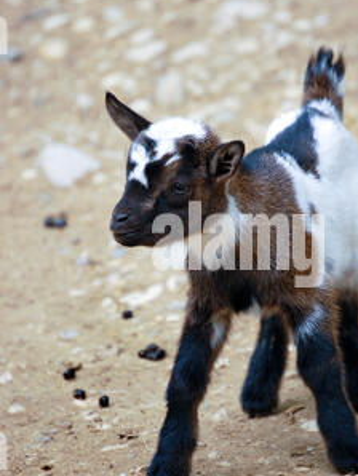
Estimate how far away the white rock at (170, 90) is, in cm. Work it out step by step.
Edge pixels: (170, 70), (170, 106)
Actual size ≈ 36.0 cm
Apparent size = 106 - 70 = 36 px
Focal length ≈ 1050 px
Depth = focal length · actual size / apparent size = 1050 · 36.0 / 36 = 1050.0 cm
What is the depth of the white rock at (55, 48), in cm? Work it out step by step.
Edge pixels: (38, 49), (67, 49)
Actual size ≈ 31.7 cm
Apparent size = 67 - 38 = 29 px
Depth = focal length · actual size / apparent size = 1050 · 31.7 / 29 = 1147.8 cm
